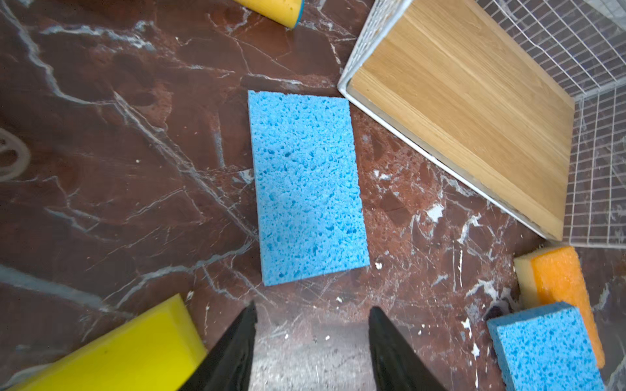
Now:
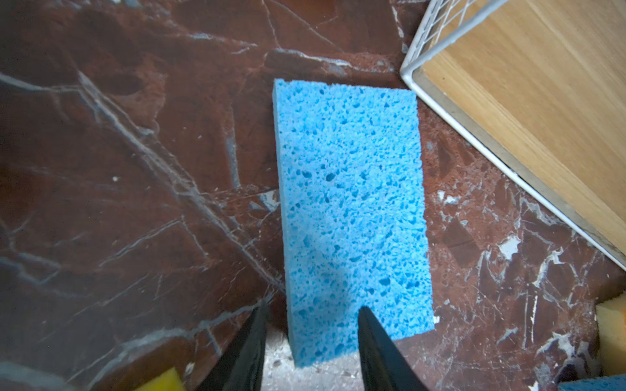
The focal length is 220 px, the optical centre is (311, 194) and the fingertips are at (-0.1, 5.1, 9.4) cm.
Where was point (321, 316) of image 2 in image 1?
[283, 249]
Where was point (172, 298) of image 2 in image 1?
[177, 244]
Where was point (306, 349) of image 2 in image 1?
[272, 271]
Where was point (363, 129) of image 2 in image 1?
[310, 123]
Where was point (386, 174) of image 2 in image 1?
[328, 154]
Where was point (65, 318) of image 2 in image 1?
[102, 255]
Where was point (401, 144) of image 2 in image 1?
[338, 134]
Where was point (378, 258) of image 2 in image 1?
[324, 211]
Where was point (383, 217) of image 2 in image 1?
[327, 182]
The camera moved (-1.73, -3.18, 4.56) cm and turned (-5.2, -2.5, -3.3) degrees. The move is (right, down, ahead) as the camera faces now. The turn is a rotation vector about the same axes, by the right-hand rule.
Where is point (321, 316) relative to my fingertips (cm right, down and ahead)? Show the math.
In image 1: (283, 249)
Lens distortion: small
With the camera's turn undone = (283, 249) rotated by (5.2, 2.5, 3.3) degrees = (291, 227)
Parallax in y = 227 − 316 = -89 px
Pixels from centre = 227 − 194 = 33 px
Depth = (focal length × move down − pixels from centre × move ahead) / parallax = (220 × (-3.18) − 33 × 4.56) / (-89) = (-699.6 − 150.48) / (-89) = -850.08 / (-89) = 9.6 cm
Right of the camera ≈ 0.4 cm
Down from the camera ≈ 5.0 cm
Offset = (right, down, depth) − fingertips = (0.4, 5.0, 9.6) − (-0.1, 5.1, 9.4) = (0.5, -0.1, 0.2) cm
Is that point where the fingertips would close? yes
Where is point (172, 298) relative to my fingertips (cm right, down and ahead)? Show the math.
In image 1: (177, 244)
Lens distortion: small
With the camera's turn undone = (177, 244) rotated by (5.2, 2.5, 3.3) degrees = (190, 215)
Parallax in y = 215 − 298 = -83 px
Pixels from centre = 215 − 194 = 21 px
Depth = (focal length × move down − pixels from centre × move ahead) / parallax = (220 × (-3.18) − 21 × 4.56) / (-83) = (-699.6 − 95.76) / (-83) = -795.36 / (-83) = 9.6 cm
Right of the camera ≈ -6.1 cm
Down from the camera ≈ 4.3 cm
Offset = (right, down, depth) − fingertips = (-6.1, 4.3, 9.6) − (-0.1, 5.1, 9.4) = (-6.0, -0.8, 0.2) cm
Is that point where the fingertips would close? no
